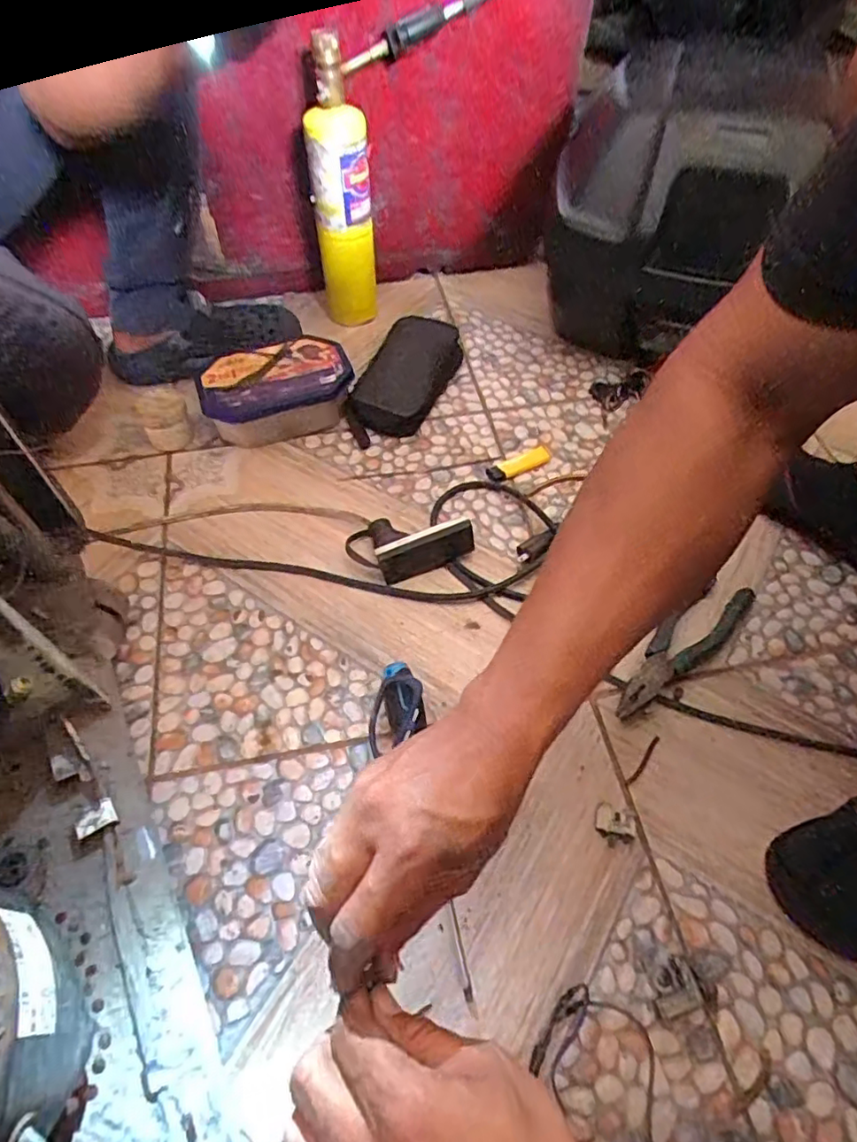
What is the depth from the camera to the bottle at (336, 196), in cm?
75.9
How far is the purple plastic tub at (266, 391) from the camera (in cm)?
74.6
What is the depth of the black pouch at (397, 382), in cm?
78.0
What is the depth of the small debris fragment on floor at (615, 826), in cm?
49.4
